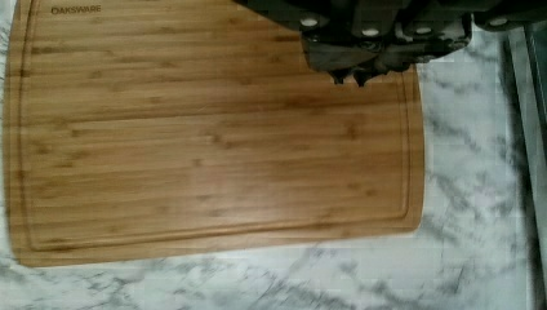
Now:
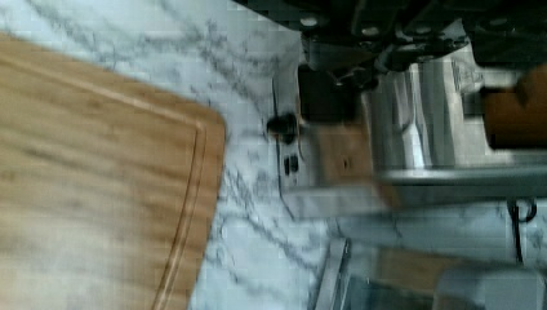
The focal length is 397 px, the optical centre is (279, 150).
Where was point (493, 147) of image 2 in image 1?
out of view
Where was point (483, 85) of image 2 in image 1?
out of view
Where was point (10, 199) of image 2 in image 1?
[282, 74]
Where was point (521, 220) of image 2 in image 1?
out of view
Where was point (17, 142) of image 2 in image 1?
[268, 37]
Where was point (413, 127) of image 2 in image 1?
out of view
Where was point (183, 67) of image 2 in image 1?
out of view
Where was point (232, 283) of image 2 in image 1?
[440, 89]
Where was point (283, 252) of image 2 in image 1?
[467, 56]
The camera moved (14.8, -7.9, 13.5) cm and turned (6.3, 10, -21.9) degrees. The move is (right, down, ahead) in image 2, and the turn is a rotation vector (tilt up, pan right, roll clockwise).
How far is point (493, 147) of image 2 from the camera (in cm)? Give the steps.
Same point in image 1: out of view, so can't triangulate
Estimated depth ≈ 22.3 cm
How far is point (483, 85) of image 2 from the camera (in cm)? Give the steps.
Same point in image 1: out of view, so can't triangulate
Estimated depth ≈ 22.7 cm
